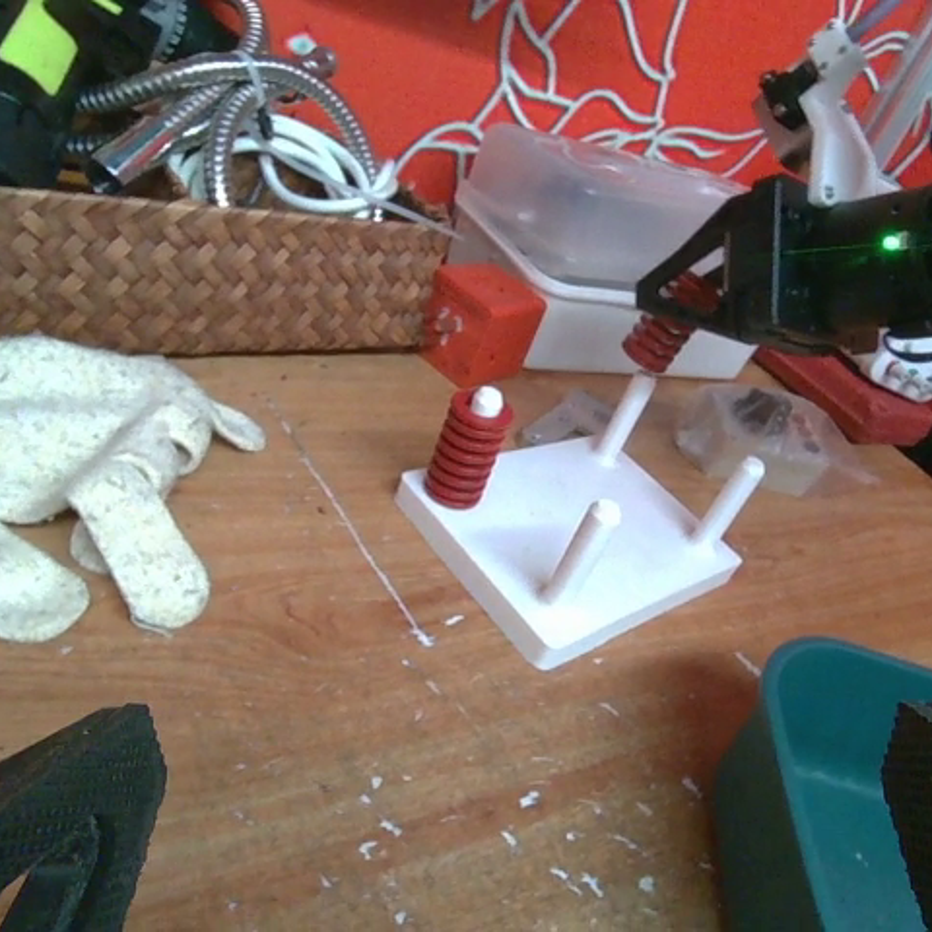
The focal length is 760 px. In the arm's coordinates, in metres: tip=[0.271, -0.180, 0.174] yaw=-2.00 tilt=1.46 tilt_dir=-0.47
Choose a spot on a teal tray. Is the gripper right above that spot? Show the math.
Teal tray: at (810, 859)
Where the gripper would land: below the image
Error right in the image ≈ 0.122 m
Error up in the image ≈ 0.060 m
Image right, in the arm's axes = (cos(yaw), sin(yaw)) = (cos(-2.00), sin(-2.00)) = (-0.416, -0.909)
Image up, in the arm's axes = (-sin(yaw), cos(yaw)) = (0.909, -0.416)
Move = error right * image right + error up * image up = 0.122 * (-0.416, -0.909) + 0.060 * (0.909, -0.416) = (0.004, -0.136) m
Target = tip + move = (0.271, -0.180) + (0.004, -0.136) = (0.275, -0.316) m
Distance to move = sqrt(0.004^2 + (-0.136)^2) = 0.136 m
Lined up (within 0.02 m)? 0.136 >= 0.02, so no
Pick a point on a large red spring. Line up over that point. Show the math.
Large red spring: at (478, 416)
Where the gripper would land: below the image
Error right in the image ≈ 0.009 m
Error up in the image ≈ 0.242 m
Image right, in the arm's axes = (cos(yaw), sin(yaw)) = (cos(-2.00), sin(-2.00)) = (-0.416, -0.909)
Image up, in the arm's axes = (-sin(yaw), cos(yaw)) = (0.909, -0.416)
Move = error right * image right + error up * image up = 0.009 * (-0.416, -0.909) + 0.242 * (0.909, -0.416) = (0.216, -0.109) m
Target = tip + move = (0.271, -0.180) + (0.216, -0.109) = (0.487, -0.289) m
Distance to move = sqrt(0.216^2 + (-0.109)^2) = 0.242 m
Lined up before moving (within 0.02 m)? 0.242 >= 0.02, so no
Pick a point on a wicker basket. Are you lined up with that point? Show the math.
Wicker basket: at (156, 272)
Where the gripper would land: below the image
Error right in the image ≈ -0.155 m
Error up in the image ≈ 0.294 m
Image right, in the arm's axes = (cos(yaw), sin(yaw)) = (cos(-2.00), sin(-2.00)) = (-0.416, -0.909)
Image up, in the arm's axes = (-sin(yaw), cos(yaw)) = (0.909, -0.416)
Move = error right * image right + error up * image up = -0.155 * (-0.416, -0.909) + 0.294 * (0.909, -0.416) = (0.332, 0.019) m
Target = tip + move = (0.271, -0.180) + (0.332, 0.019) = (0.603, -0.161) m
Distance to move = sqrt(0.332^2 + 0.019^2) = 0.333 m
Lined up (within 0.02 m)? 0.333 >= 0.02, so no
